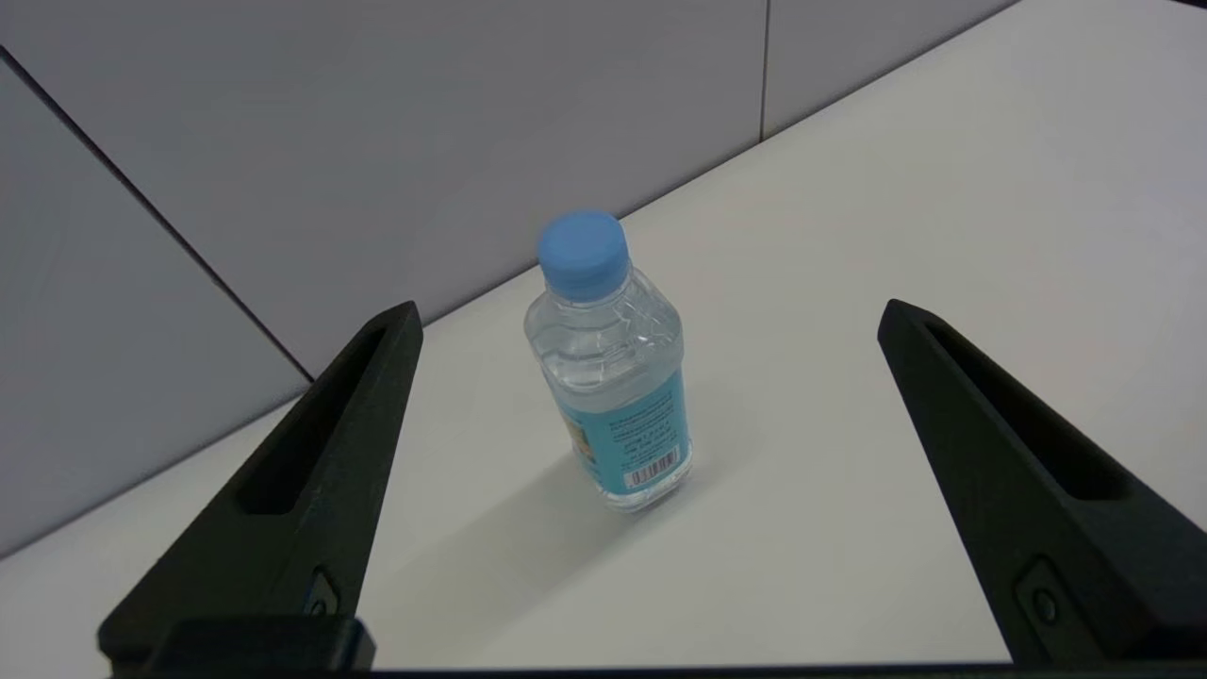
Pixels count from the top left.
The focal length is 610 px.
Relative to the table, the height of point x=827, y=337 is 0.0 cm.
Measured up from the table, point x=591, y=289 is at 16.6 cm.
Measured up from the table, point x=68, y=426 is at 6.9 cm.
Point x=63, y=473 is 3.9 cm above the table.
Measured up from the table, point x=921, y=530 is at 0.0 cm.
